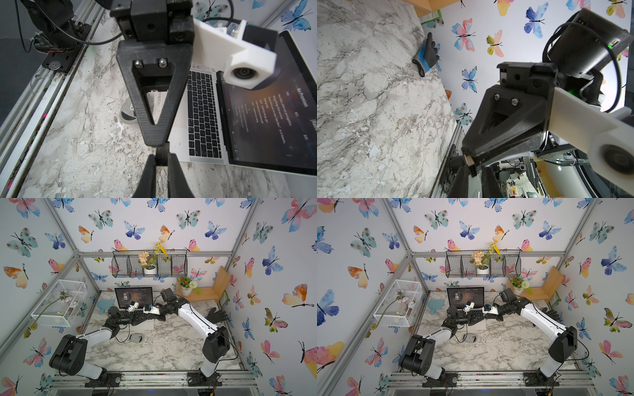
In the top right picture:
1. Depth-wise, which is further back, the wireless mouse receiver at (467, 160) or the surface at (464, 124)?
surface at (464, 124)
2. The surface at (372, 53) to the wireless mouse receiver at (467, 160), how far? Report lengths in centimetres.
35.7
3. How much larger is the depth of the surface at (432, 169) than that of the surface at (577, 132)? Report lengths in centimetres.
31.9
